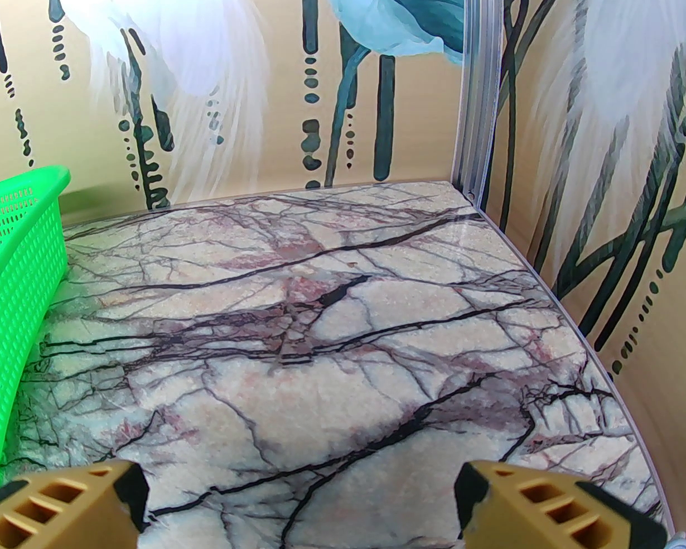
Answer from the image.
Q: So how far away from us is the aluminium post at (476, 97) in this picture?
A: 40.4 centimeters.
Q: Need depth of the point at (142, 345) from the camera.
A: 23.4 centimeters.
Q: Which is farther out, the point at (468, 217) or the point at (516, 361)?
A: The point at (468, 217).
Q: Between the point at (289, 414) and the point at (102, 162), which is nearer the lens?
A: The point at (289, 414).
